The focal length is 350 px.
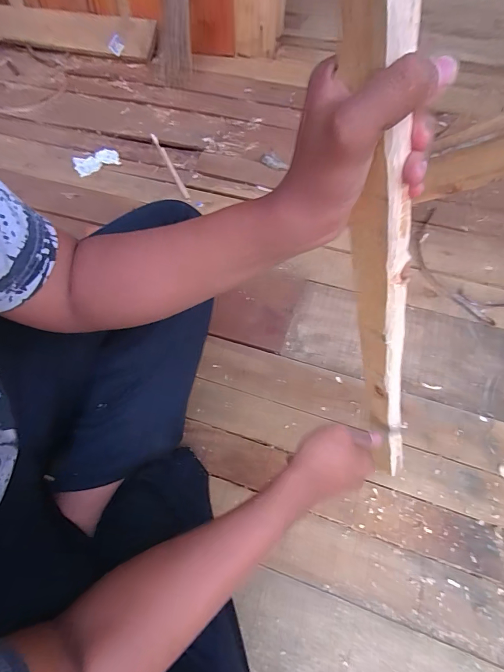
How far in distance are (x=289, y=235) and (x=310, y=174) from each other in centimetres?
4.5

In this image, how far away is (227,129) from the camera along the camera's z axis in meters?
1.089

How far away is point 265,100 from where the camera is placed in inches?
46.87

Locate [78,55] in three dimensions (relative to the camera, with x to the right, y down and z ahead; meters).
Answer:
(-0.647, -1.025, 1.359)

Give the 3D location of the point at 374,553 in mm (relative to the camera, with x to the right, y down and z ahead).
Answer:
(165, 297, 469)

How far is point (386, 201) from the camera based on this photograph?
23.8 cm

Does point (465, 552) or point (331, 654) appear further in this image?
point (465, 552)

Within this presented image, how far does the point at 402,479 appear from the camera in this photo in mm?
527

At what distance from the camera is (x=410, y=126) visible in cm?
20.7

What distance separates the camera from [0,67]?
129.9cm

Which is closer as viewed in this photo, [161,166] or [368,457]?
[368,457]

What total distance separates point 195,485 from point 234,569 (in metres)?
0.195

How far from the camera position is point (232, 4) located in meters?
1.312

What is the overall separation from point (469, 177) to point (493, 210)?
11.32 inches

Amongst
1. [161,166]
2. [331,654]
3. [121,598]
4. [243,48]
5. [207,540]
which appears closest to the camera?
[121,598]

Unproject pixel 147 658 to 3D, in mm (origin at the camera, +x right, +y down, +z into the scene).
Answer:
(-82, 251, 253)

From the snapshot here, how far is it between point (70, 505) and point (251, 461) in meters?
0.259

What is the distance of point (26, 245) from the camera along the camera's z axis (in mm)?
294

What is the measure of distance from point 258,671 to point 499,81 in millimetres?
1658

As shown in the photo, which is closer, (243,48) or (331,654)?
(331,654)

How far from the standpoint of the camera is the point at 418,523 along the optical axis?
19.45 inches

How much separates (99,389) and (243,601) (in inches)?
13.00

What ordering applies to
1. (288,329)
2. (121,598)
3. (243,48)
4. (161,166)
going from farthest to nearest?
(243,48)
(161,166)
(288,329)
(121,598)
